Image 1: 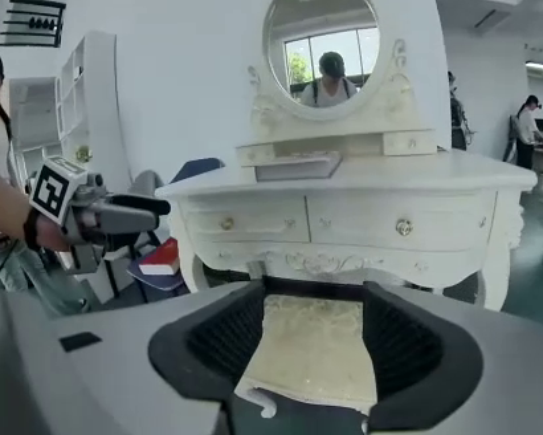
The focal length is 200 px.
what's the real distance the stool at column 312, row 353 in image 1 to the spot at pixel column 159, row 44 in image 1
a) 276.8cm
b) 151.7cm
b
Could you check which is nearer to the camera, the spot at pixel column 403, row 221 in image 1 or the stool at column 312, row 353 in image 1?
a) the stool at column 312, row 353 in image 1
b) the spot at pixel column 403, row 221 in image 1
b
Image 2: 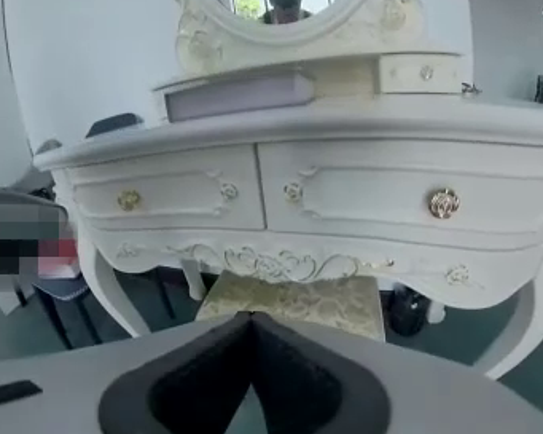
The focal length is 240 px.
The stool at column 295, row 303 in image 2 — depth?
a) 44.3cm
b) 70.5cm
a
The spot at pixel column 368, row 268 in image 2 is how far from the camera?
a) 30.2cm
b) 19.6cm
a
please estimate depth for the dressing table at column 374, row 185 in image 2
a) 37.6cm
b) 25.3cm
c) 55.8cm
b
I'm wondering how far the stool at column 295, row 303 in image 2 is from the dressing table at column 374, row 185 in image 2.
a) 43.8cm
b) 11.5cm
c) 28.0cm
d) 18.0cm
c
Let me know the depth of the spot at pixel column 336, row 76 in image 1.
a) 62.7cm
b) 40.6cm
a
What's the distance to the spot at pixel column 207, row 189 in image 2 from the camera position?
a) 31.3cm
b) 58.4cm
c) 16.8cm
a
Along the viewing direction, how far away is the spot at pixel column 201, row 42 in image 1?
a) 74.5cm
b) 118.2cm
a
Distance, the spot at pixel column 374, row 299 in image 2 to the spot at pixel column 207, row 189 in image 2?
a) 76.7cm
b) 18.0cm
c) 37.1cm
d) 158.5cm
c
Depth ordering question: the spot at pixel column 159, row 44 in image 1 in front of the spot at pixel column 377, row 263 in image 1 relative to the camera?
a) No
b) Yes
a
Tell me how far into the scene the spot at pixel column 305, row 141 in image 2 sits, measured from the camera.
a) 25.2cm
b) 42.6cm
a
